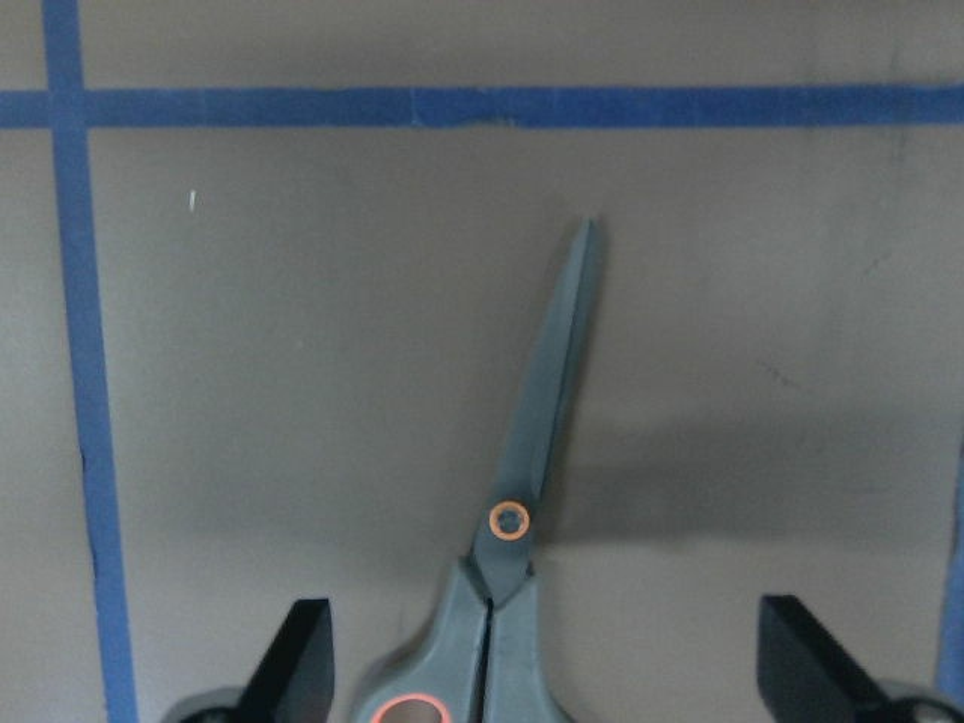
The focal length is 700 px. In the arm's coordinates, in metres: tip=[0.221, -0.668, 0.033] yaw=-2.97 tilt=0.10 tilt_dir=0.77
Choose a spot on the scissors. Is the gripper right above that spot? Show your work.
Scissors: at (473, 671)
Where the gripper would land: (540, 547)
Offset right in the picture: about -0.019 m
Offset up in the picture: about -0.032 m
Picture right, in the arm's axes = (cos(yaw), sin(yaw)) = (cos(-2.97), sin(-2.97)) = (-0.985, -0.171)
Picture up, in the arm's axes = (-sin(yaw), cos(yaw)) = (0.171, -0.985)
Move = offset right * picture right + offset up * picture up = -0.019 * (-0.985, -0.171) + (-0.032) * (0.171, -0.985) = (0.013, 0.035) m
Goal = tip + move = (0.221, -0.668) + (0.013, 0.035) = (0.234, -0.633) m
Length of the move = sqrt(0.013^2 + 0.035^2) = 0.037 m
Lined up (within 0.02 m)? 0.037 >= 0.02, so no
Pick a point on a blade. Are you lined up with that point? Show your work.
Blade: at (500, 561)
Where the gripper would land: (540, 547)
Offset right in the picture: about -0.010 m
Offset up in the picture: about -0.001 m
Picture right, in the arm's axes = (cos(yaw), sin(yaw)) = (cos(-2.97), sin(-2.97)) = (-0.985, -0.171)
Picture up, in the arm's axes = (-sin(yaw), cos(yaw)) = (0.171, -0.985)
Move = offset right * picture right + offset up * picture up = -0.010 * (-0.985, -0.171) + (-0.001) * (0.171, -0.985) = (0.010, 0.003) m
Goal = tip + move = (0.221, -0.668) + (0.010, 0.003) = (0.231, -0.665) m
Length of the move = sqrt(0.010^2 + 0.003^2) = 0.010 m
Lined up (within 0.02 m)? 0.010 < 0.02, so yes
